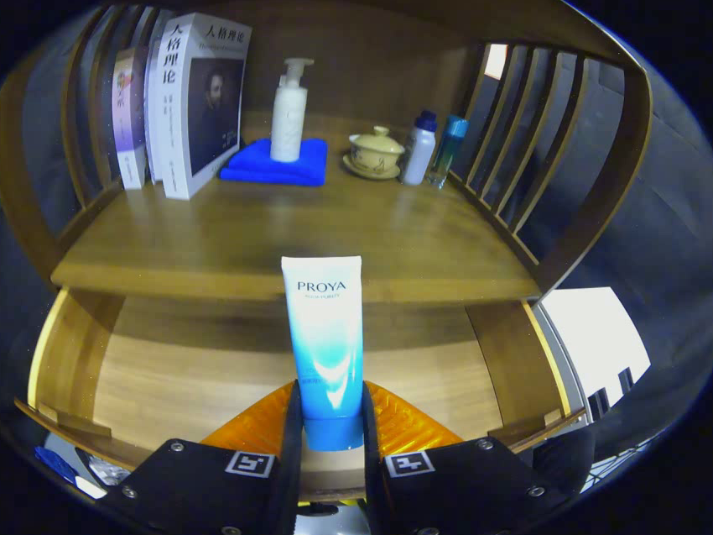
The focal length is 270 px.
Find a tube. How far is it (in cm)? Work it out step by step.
Pixel: (325, 335)
Edges: (293, 355), (362, 353)
Span in the image = √((362 - 293)² + (355 - 353)²) = 69 px
Physical span ≈ 3.1 cm
Distance = focal length × physical span / span in the image = 270 × 3.1 / 69 = 12.1 cm
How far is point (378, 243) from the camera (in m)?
0.265
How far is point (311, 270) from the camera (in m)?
0.116
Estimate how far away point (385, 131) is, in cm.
33.0
